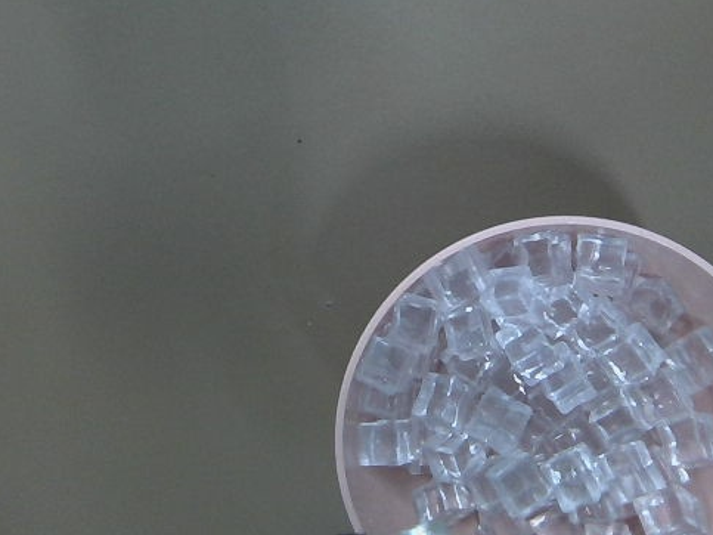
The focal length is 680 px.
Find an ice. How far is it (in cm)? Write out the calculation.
Location: (670, 515)
Opposite edges: (644, 527), (702, 504)
Size in pixels = √((702 − 644)² + (527 − 504)²) = 62 px
Physical size ≈ 3.0 cm
Distance = focal length × physical size ÷ size in pixels = 680 × 3.0 ÷ 62 = 32.9 cm
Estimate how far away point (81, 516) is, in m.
0.409
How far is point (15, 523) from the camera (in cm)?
41.2
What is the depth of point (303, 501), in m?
0.402
